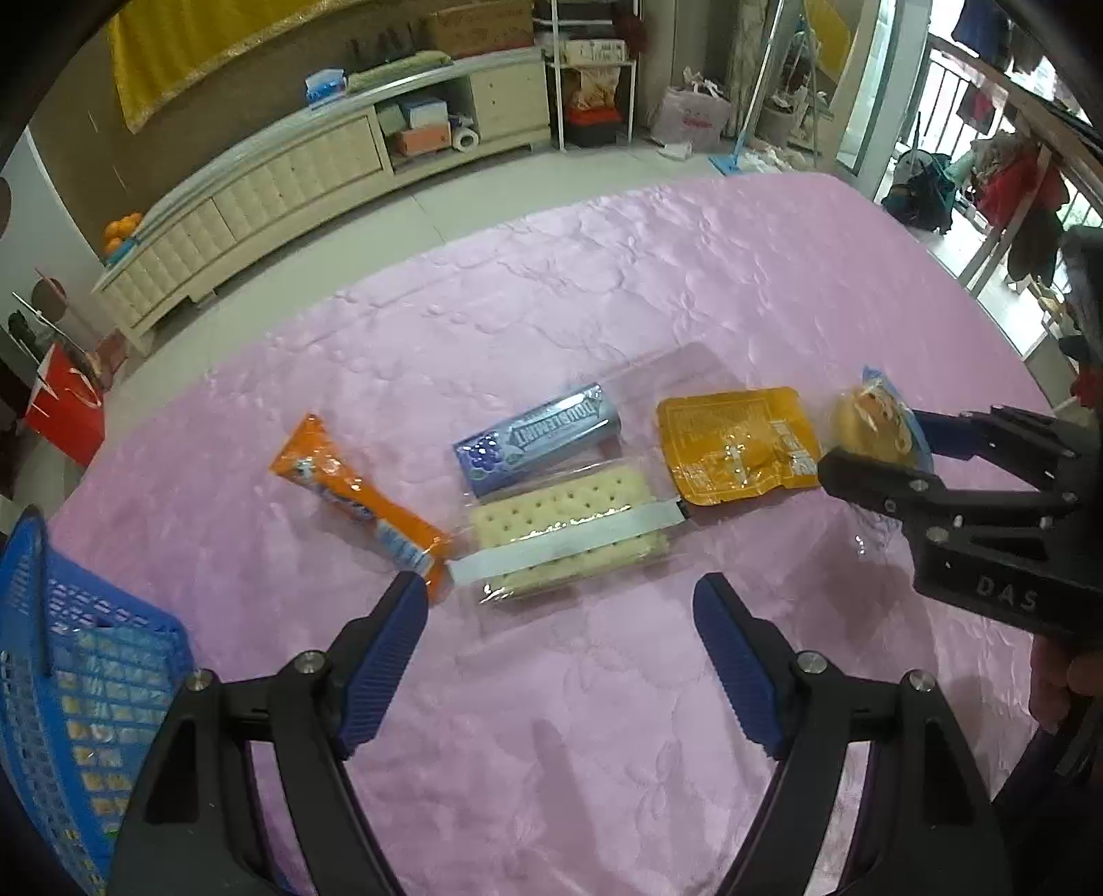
If the blue roll pack @ column 500, row 455 and the yellow pack @ column 729, row 446 swapped places, would the blue roll pack @ column 500, row 455 end up farther right in the picture?

yes

To approach the blue roll pack @ column 500, row 455 from the side facing the yellow pack @ column 729, row 446, do I come in from the left or right, in the camera view?

right

